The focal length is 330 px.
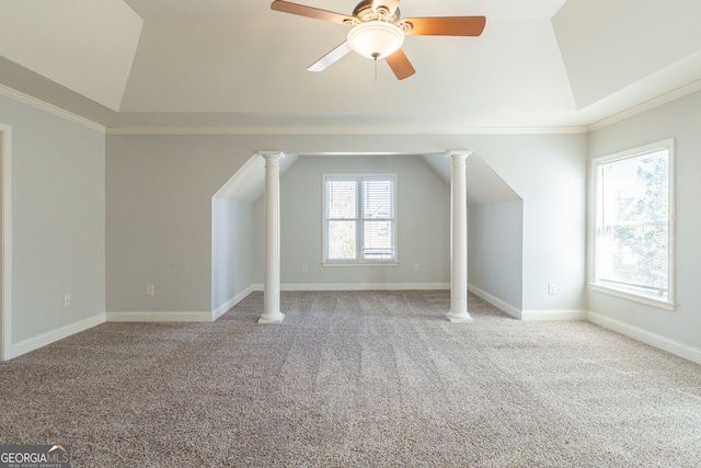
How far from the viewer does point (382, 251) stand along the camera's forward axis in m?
6.03

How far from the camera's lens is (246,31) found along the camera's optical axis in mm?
2984

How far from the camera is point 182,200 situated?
155 inches

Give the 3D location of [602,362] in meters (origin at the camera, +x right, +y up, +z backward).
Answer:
(2.16, -1.10, -2.80)

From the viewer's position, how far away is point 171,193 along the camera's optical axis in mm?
3924

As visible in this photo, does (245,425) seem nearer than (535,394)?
Yes

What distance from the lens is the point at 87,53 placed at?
107 inches

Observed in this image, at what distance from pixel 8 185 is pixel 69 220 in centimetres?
65

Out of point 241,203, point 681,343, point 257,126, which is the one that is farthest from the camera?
point 241,203

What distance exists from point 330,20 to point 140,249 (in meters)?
3.43

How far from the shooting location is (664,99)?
296 cm

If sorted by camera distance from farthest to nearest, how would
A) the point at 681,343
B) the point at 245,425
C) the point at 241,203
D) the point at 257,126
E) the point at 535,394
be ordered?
the point at 241,203 > the point at 257,126 > the point at 681,343 > the point at 535,394 > the point at 245,425

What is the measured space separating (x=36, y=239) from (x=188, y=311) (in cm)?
161

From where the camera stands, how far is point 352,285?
596cm

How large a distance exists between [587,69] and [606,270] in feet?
7.24

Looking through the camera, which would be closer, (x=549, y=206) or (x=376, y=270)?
(x=549, y=206)

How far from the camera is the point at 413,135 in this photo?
3.97m

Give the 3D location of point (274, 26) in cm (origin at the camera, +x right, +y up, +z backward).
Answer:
(-69, 188, -297)

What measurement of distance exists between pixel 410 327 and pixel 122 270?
350 centimetres

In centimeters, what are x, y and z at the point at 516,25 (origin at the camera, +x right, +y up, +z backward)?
(151, 190, -299)

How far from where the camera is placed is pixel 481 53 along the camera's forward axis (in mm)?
3102

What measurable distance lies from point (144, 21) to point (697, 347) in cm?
557

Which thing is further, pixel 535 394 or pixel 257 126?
pixel 257 126
